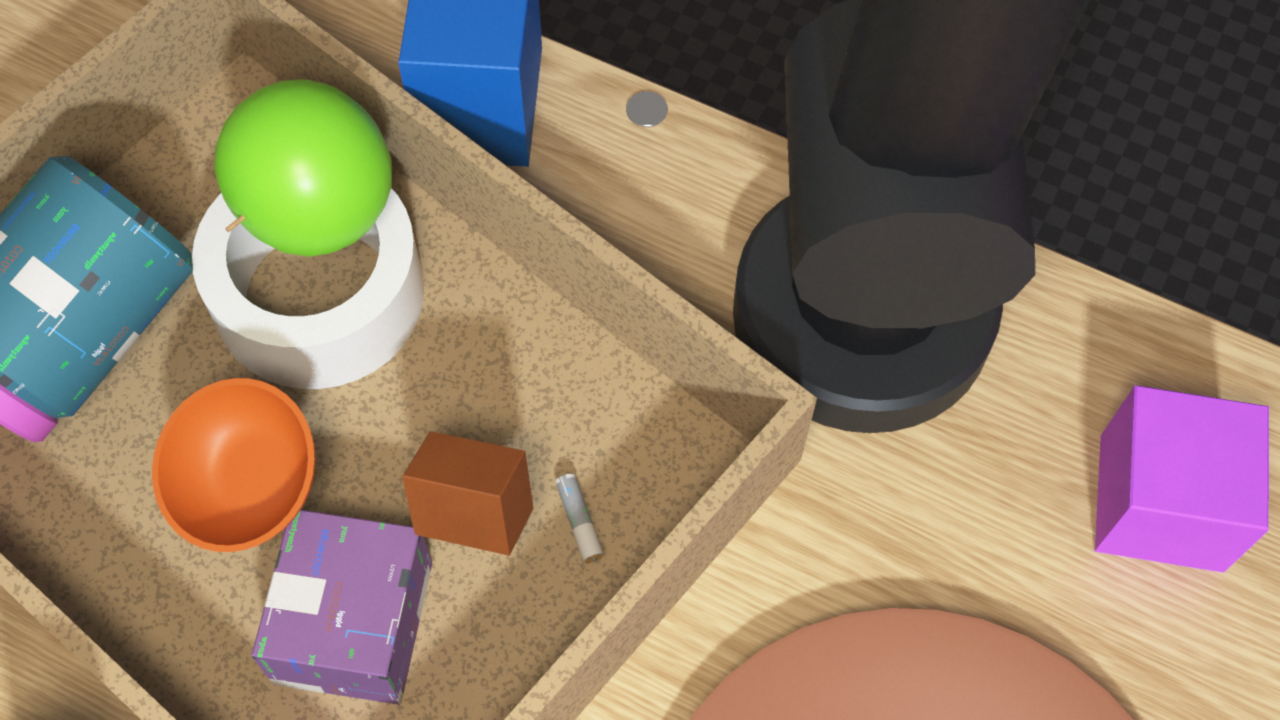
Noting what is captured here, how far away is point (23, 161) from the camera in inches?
32.07

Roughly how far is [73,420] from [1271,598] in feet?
1.955

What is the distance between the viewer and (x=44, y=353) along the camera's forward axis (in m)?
0.737

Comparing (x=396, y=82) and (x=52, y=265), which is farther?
(x=396, y=82)

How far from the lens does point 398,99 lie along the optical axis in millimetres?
807

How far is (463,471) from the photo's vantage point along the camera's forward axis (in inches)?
27.58

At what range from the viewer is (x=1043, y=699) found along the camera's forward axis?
2.424ft

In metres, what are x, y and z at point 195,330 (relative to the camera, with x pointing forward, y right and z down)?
(0.830, -0.229, -0.015)

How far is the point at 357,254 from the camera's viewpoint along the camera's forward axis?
0.850m

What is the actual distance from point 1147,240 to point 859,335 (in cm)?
122.4

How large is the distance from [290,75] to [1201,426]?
50.7 centimetres

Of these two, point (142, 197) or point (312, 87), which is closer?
point (312, 87)

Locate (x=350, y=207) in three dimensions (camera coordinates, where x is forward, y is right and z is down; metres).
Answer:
(0.746, -0.134, -0.071)

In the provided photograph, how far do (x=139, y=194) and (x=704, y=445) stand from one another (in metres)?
0.335

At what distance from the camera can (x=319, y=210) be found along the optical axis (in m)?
0.739

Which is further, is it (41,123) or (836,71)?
(41,123)

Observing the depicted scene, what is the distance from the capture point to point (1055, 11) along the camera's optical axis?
55.6cm
